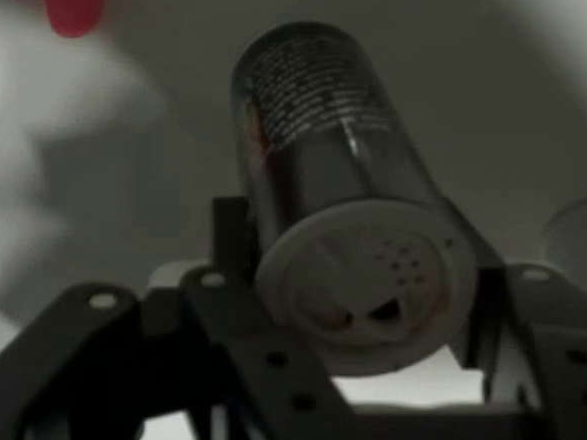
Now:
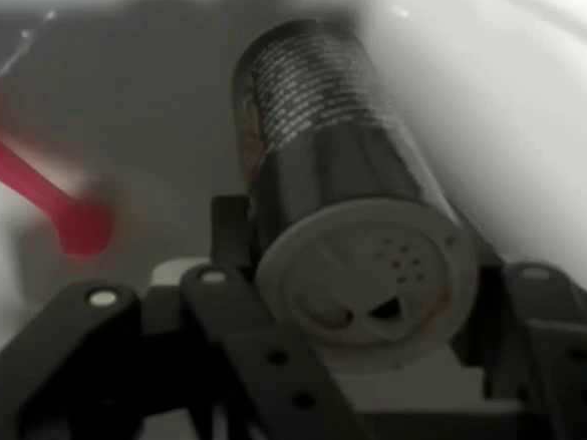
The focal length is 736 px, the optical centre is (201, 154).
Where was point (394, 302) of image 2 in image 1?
moved
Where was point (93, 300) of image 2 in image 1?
on the gripper
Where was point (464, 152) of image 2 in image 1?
out of view
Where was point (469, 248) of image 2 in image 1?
on the gripper
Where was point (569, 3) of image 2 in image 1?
out of view
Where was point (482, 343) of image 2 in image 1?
on the gripper
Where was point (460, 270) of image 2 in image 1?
on the gripper
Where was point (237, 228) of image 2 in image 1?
on the gripper
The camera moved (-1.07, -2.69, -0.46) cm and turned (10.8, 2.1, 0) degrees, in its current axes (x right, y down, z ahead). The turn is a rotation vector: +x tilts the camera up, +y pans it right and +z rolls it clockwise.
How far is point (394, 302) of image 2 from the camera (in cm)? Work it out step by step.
In image 1: it moved, so can't triangulate
Depth by eye ≈ 13.9 cm
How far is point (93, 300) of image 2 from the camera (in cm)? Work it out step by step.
In image 1: it moves with the camera, so can't triangulate
Depth by eye ≈ 11.7 cm
